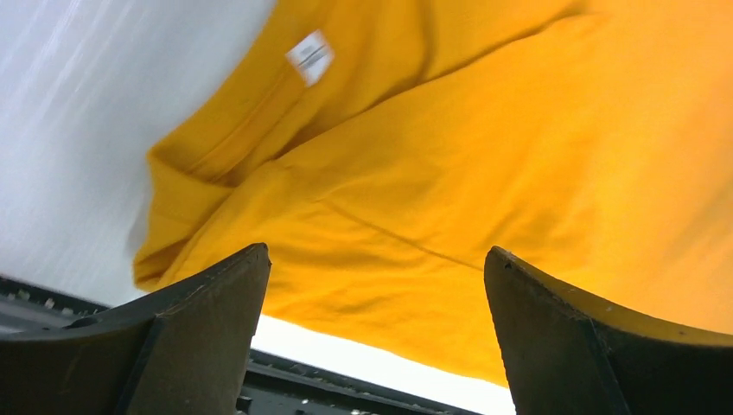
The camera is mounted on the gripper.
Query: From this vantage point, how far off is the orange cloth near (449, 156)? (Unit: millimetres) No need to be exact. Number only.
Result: 206
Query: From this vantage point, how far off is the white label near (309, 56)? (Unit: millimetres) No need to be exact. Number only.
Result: 161
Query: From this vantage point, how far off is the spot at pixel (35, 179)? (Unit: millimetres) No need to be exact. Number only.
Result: 148
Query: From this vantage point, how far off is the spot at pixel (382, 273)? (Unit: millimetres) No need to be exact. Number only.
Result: 224
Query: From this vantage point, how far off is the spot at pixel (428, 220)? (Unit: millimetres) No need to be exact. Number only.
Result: 218
